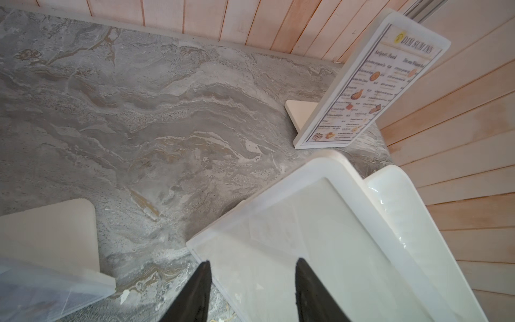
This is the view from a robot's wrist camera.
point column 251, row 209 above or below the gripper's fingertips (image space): above
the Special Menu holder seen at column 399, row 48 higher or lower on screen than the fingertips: higher
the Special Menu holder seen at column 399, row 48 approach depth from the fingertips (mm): 210
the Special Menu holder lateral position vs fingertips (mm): right 191
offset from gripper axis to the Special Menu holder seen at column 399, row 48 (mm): right 191, up 108
